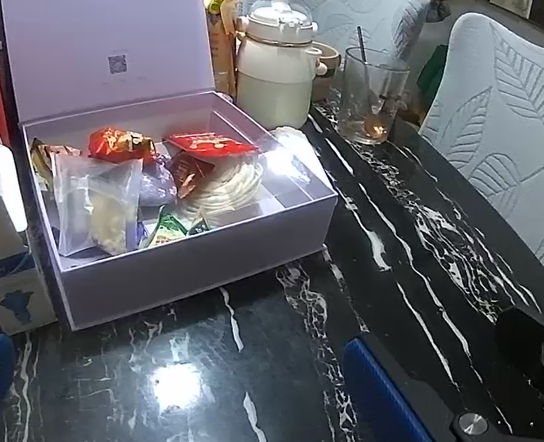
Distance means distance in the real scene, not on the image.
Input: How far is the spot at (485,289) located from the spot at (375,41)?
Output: 542 mm
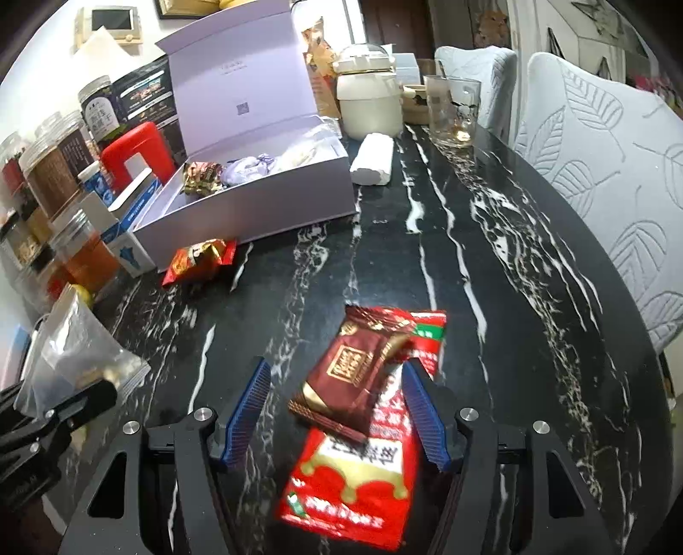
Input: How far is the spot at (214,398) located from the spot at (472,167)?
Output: 364 mm
